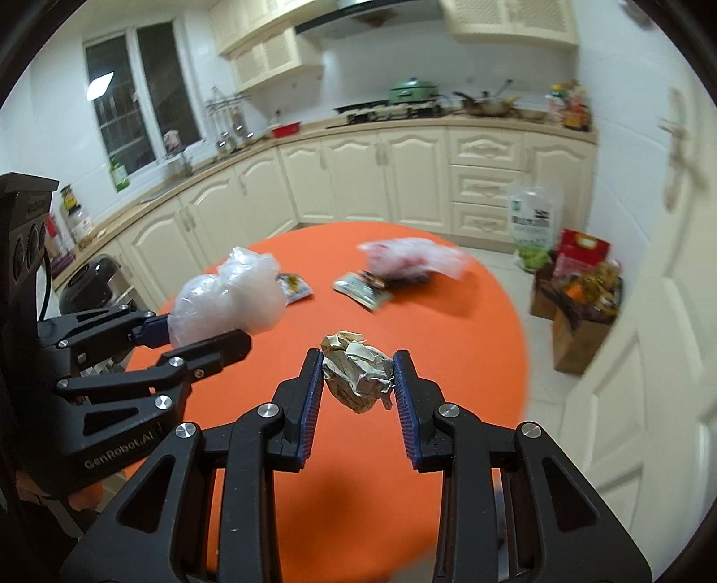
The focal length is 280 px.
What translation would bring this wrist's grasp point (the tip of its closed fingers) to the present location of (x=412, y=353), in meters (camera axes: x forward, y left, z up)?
(0.138, -0.056, -0.028)

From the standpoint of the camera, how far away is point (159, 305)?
1234mm

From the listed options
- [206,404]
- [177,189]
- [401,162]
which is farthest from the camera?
[401,162]

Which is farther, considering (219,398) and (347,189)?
(347,189)

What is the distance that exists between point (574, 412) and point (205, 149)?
268.3cm

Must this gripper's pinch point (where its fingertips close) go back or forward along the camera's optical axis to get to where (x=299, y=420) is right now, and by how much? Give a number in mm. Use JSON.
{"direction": "back", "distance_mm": 53}

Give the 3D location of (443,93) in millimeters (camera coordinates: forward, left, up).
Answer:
(1405, -575, 1269)

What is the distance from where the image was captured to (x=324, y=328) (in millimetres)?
318

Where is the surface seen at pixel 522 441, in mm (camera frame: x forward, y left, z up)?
(60, -49, -44)

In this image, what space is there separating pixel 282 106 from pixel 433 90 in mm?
1388

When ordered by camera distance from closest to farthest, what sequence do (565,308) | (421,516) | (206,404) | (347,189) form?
(421,516), (206,404), (565,308), (347,189)

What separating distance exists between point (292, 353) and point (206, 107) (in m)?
2.320

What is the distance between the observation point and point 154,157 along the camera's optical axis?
1.456 meters

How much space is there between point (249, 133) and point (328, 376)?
253.9 centimetres

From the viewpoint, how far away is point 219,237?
4.961 ft

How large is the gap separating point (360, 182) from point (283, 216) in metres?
0.662

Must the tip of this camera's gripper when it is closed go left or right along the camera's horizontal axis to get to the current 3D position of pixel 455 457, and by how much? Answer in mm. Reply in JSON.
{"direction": "right", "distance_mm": 26}

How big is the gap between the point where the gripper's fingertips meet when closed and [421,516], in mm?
138

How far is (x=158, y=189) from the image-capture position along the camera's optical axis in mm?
1434

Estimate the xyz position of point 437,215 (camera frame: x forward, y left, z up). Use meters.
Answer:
(1.569, -0.495, 0.441)

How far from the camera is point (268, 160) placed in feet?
5.597

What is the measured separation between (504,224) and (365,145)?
931mm

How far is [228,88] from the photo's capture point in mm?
1714

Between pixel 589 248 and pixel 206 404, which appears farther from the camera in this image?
pixel 589 248

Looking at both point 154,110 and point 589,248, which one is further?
point 154,110

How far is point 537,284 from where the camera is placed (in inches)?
40.98

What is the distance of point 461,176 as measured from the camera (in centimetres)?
134.7
